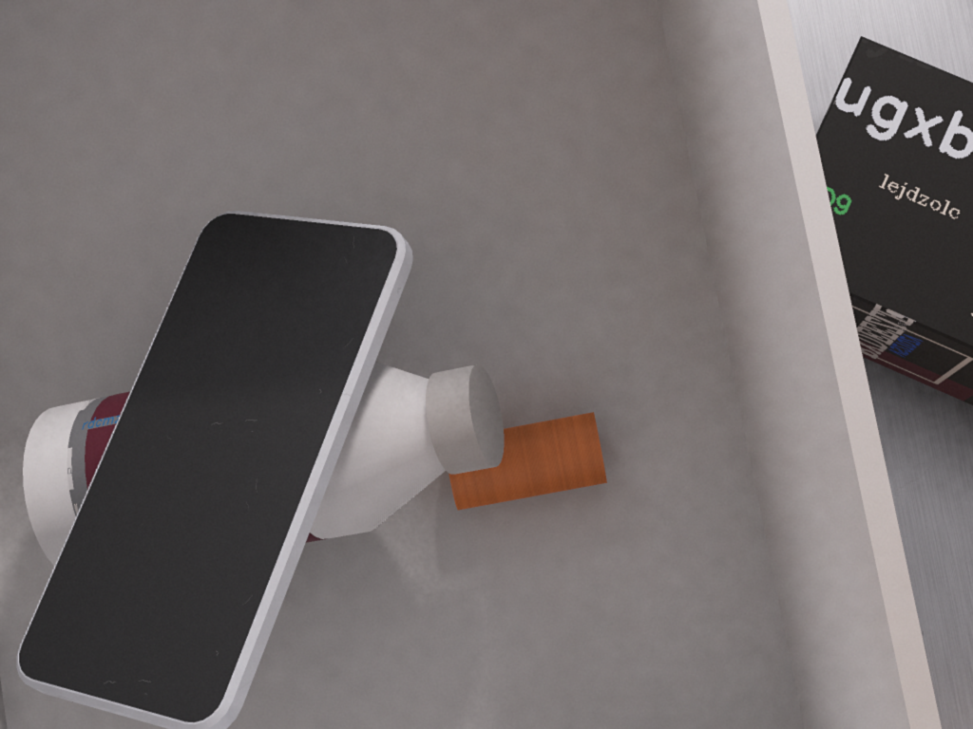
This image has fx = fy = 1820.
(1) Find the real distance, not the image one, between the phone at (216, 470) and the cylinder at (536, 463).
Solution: Approximately 10.6 cm
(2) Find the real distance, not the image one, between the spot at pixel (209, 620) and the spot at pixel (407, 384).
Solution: Approximately 8.9 cm
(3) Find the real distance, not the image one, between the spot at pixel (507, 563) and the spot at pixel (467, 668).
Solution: Approximately 3.5 cm
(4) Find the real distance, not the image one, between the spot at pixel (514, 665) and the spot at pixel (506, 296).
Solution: Approximately 11.8 cm
